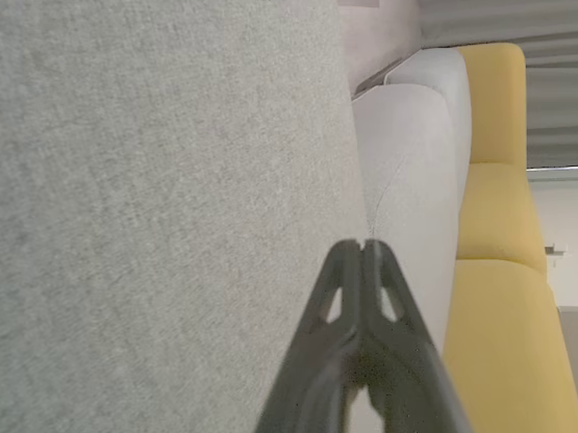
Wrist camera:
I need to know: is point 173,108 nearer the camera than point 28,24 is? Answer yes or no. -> no
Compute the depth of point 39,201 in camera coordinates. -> 13.2 cm
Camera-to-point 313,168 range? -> 28.8 cm
